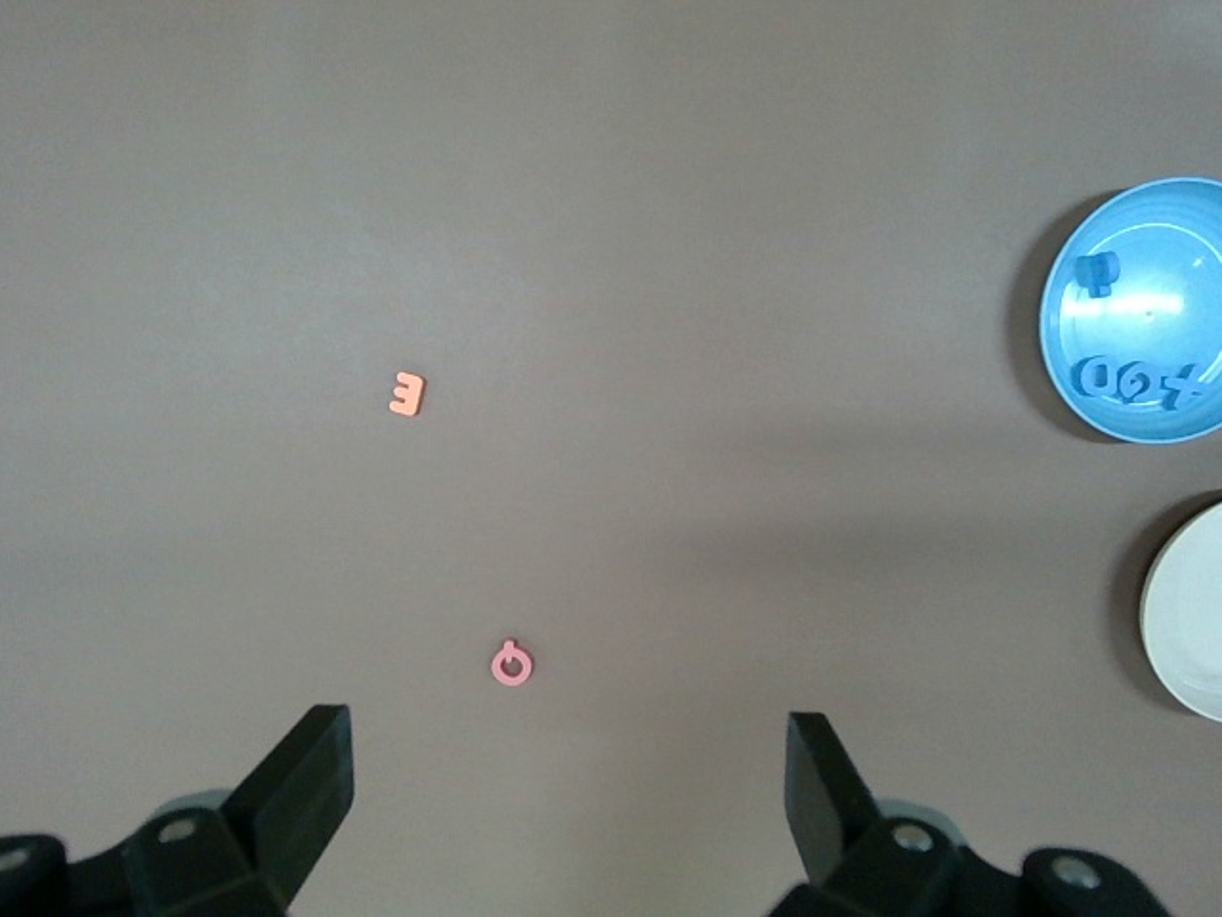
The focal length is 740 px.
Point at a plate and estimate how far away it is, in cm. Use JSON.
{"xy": [1131, 310], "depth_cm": 57.7}
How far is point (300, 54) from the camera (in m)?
0.55
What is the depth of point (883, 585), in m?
0.61
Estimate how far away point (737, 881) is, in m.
0.65
